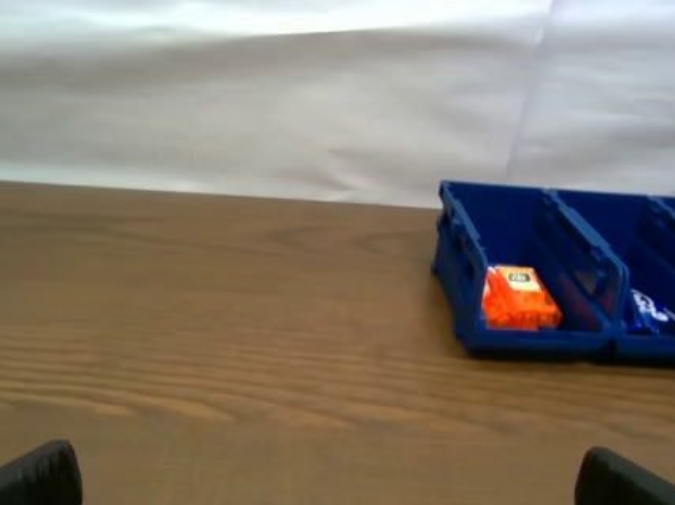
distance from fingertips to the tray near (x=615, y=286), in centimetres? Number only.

32.9

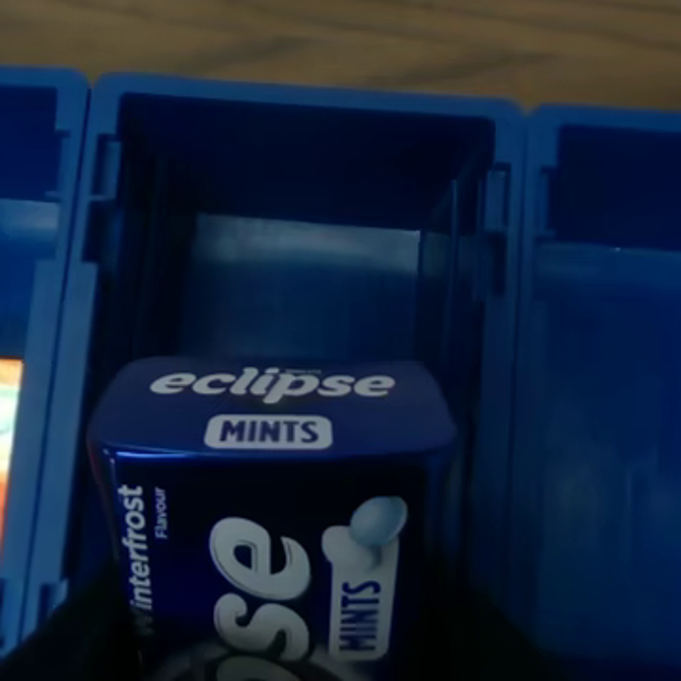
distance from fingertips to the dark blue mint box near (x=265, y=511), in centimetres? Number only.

4.2

